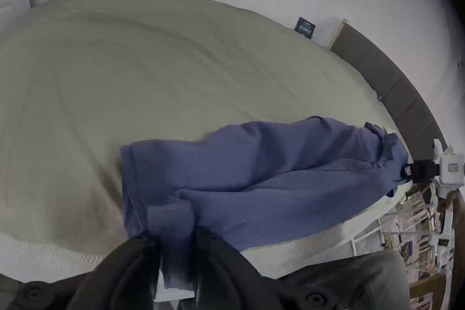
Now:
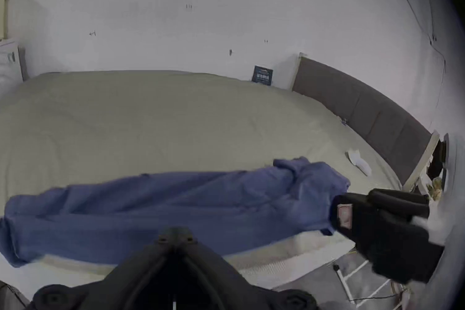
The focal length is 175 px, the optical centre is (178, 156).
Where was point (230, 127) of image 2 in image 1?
[315, 77]
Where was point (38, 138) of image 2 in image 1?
[99, 51]
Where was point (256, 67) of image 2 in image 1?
[300, 18]
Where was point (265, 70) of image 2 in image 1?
[308, 24]
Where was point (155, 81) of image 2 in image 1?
[212, 8]
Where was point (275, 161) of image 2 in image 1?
[367, 124]
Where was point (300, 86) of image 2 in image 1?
[339, 49]
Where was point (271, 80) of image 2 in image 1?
[312, 34]
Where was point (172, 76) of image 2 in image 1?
[224, 7]
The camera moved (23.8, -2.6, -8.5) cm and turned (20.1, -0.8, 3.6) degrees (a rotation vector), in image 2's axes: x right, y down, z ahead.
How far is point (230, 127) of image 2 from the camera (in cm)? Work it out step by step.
Same point in image 1: (315, 77)
Lens distortion: too large to triangulate
Depth by eye: about 51.5 cm
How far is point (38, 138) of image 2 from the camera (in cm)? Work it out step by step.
Same point in image 1: (99, 51)
Lens distortion: too large to triangulate
Depth by eye: about 37.2 cm
